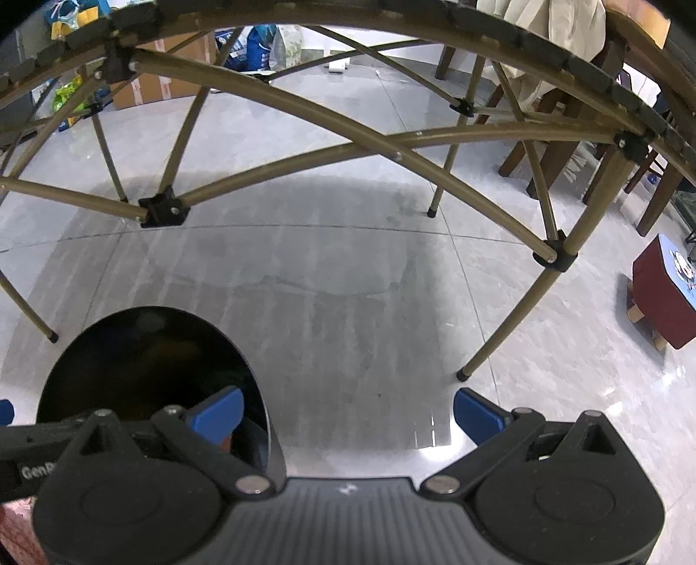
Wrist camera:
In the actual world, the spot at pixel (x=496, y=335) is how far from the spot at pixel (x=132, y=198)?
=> I'd say 941 millimeters.
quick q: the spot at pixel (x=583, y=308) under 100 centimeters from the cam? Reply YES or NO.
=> YES
